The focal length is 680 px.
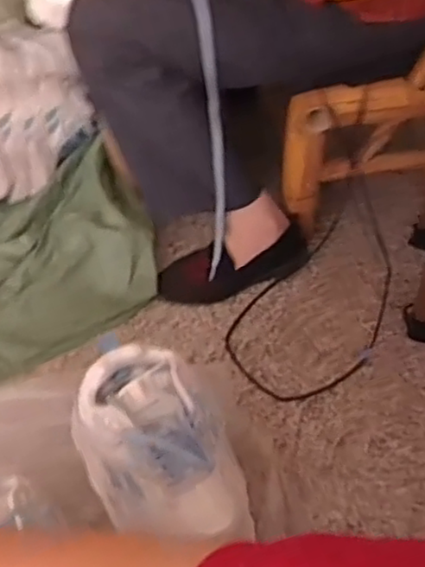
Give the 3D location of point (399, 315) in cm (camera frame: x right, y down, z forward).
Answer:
(28.7, 4.8, 101.8)

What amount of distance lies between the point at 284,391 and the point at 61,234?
428 mm

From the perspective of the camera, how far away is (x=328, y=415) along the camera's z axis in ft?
3.040

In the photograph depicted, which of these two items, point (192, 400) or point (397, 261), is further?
point (397, 261)

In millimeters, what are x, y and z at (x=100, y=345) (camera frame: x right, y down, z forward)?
(-163, 91, 1006)

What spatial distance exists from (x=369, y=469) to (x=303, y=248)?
371mm

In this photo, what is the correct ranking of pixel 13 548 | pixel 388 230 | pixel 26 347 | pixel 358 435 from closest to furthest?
pixel 13 548 → pixel 358 435 → pixel 26 347 → pixel 388 230

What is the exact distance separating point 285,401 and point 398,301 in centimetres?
24.9

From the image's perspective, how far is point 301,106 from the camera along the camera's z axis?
903 millimetres

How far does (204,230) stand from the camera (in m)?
1.107

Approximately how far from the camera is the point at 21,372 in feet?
3.264

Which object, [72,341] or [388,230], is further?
[388,230]

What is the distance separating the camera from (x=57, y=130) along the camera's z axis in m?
1.186

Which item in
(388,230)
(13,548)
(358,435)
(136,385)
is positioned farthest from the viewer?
(388,230)

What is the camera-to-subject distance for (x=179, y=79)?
87.4cm

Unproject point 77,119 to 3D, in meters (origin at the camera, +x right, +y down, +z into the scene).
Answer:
(-0.232, -0.283, 1.197)

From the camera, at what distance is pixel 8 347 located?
1.009 metres

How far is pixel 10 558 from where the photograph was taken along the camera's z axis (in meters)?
0.268

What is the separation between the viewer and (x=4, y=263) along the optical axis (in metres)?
1.145

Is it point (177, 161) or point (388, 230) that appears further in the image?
point (388, 230)

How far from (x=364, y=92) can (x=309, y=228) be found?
10.22 inches

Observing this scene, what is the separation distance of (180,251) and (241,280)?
0.382 ft

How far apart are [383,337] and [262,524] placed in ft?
1.119
